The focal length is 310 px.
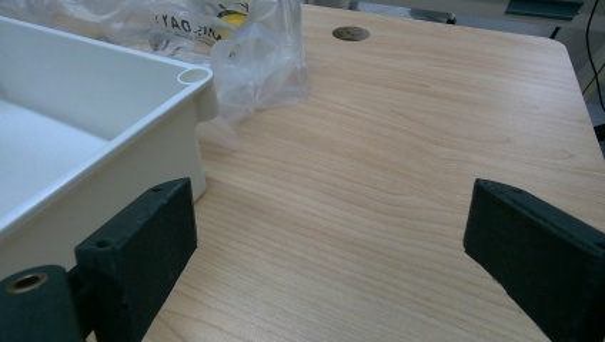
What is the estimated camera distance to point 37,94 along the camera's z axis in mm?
261

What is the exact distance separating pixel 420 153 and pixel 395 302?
4.86 inches

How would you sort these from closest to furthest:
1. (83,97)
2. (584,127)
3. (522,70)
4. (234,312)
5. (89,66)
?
(234,312), (89,66), (83,97), (584,127), (522,70)

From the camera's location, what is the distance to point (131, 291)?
2.40 inches

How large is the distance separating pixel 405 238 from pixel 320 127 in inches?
4.72

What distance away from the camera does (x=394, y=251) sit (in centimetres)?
18.2

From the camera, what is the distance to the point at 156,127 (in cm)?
14.6

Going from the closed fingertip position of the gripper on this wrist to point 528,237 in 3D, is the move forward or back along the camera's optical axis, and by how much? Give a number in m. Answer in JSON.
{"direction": "back", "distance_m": 0.040}

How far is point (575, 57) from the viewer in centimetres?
127.1

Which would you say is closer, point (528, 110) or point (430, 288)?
point (430, 288)

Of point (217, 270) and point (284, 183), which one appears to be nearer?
point (217, 270)

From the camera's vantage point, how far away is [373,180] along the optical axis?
0.22 meters

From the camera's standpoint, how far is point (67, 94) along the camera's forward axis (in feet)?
0.79

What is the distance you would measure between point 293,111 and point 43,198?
0.20 metres

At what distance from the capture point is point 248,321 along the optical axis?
155 millimetres

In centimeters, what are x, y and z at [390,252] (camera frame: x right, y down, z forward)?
(5.2, 4.8, 18.1)

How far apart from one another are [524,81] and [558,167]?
130mm

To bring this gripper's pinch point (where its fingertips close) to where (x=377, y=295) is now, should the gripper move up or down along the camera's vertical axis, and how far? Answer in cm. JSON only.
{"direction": "down", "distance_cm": 6.0}

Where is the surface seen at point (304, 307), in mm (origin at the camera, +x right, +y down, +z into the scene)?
(1, 70, 160)

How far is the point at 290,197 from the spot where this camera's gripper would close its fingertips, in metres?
0.10

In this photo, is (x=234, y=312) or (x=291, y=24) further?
(x=291, y=24)

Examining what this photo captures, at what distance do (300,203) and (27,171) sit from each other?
0.20 m

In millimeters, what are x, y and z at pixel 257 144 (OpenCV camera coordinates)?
(-36, -21, 250)

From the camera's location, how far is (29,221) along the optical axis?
108mm

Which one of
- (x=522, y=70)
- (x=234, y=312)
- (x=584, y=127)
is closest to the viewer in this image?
(x=234, y=312)

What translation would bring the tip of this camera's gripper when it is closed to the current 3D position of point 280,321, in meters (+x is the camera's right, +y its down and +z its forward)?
(-0.020, 0.069, 0.042)

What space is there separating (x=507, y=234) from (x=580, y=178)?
204 millimetres
